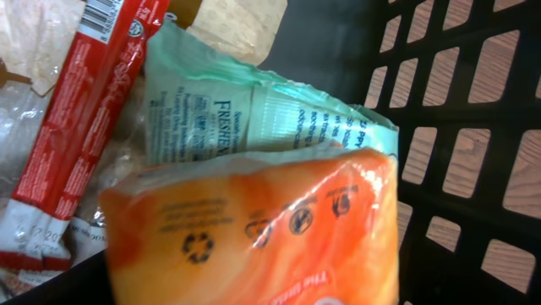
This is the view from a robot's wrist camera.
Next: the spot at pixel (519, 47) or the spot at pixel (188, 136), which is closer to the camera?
That would be the spot at pixel (188, 136).

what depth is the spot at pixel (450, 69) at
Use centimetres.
Looks like 12.3 centimeters.

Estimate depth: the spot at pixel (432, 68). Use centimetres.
13.1 centimeters from the camera.

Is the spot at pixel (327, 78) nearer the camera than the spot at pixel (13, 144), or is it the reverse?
The spot at pixel (13, 144) is closest.

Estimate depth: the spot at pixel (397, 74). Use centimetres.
15.4 centimeters from the camera.

